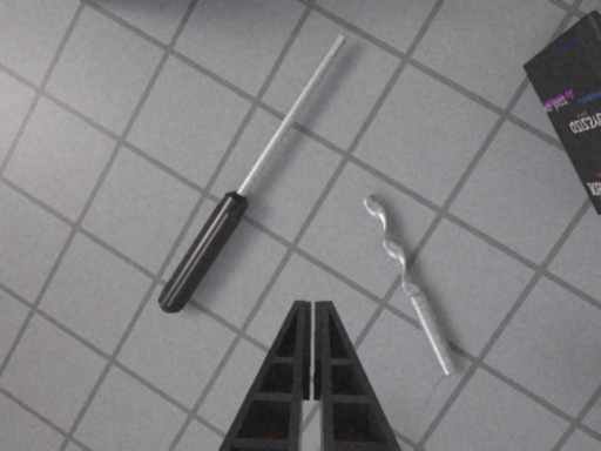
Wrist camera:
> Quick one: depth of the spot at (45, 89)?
~22.2 centimetres
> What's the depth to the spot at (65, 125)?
~22.2 centimetres
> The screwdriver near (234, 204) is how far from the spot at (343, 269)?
~5.9 centimetres
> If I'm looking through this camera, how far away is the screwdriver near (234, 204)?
~20.0 centimetres
